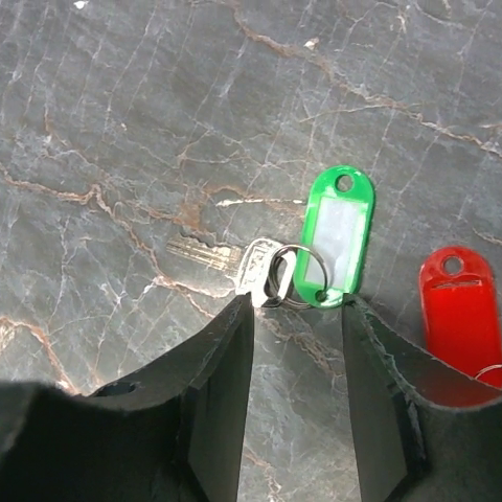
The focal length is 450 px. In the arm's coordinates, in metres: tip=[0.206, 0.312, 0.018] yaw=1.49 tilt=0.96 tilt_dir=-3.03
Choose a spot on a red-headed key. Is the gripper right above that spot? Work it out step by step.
Red-headed key: at (459, 311)
Going straight down, the gripper lands at: (301, 302)
Gap right in the image ≈ 0.050 m
Gap up in the image ≈ -0.002 m
Image right, in the arm's axes = (cos(yaw), sin(yaw)) = (cos(1.49), sin(1.49)) = (0.081, 0.997)
Image up, in the arm's axes = (-sin(yaw), cos(yaw)) = (-0.997, 0.081)
Move = gap right × image right + gap up × image up = 0.050 × (0.081, 0.997) + (-0.002) × (-0.997, 0.081) = (0.006, 0.050) m
Target = tip + move = (0.206, 0.312) + (0.006, 0.050) = (0.212, 0.362) m
Length of the move = √(0.006² + 0.050²) = 0.050 m
Lined up (within 0.02 m)? 0.050 ≥ 0.02, so no
